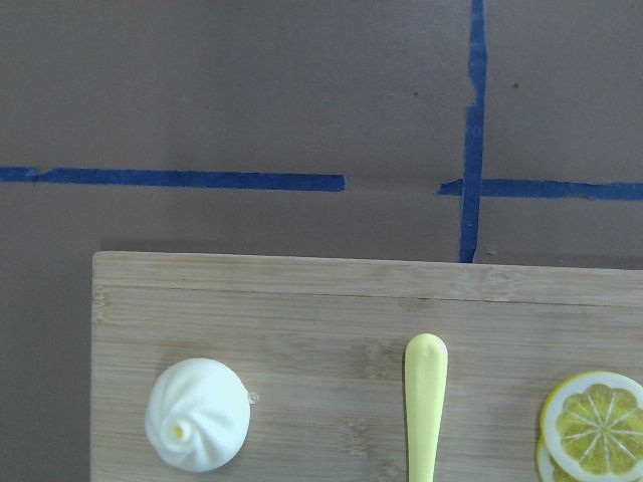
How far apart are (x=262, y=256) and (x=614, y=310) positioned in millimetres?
191

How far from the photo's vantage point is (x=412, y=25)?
265 mm

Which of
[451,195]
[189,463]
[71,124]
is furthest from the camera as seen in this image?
[71,124]

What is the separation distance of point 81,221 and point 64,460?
0.508 feet

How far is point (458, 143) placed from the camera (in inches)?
10.40

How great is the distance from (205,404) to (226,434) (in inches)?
0.76

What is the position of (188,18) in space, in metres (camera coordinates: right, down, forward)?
(-0.081, -0.133, 0.280)

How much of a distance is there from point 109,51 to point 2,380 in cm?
22.2

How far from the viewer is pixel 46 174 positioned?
29.4cm

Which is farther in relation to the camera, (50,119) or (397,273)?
(50,119)

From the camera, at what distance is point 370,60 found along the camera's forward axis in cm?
26.8

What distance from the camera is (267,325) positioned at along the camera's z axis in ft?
0.87

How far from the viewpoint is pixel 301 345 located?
262 millimetres

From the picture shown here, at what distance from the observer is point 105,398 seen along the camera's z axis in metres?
0.28

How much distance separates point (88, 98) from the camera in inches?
11.38

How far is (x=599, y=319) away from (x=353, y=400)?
138 mm

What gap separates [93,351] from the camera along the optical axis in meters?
0.28

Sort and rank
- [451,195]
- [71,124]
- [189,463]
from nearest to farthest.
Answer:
[189,463] → [451,195] → [71,124]

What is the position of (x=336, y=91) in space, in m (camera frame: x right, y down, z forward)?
(0.008, -0.086, 0.271)

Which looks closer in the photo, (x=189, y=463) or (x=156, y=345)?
(x=189, y=463)

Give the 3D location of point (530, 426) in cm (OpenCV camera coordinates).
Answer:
(11.1, 10.0, 24.8)

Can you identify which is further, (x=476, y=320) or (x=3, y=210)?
(x=3, y=210)

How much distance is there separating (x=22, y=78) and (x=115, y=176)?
8.8 cm
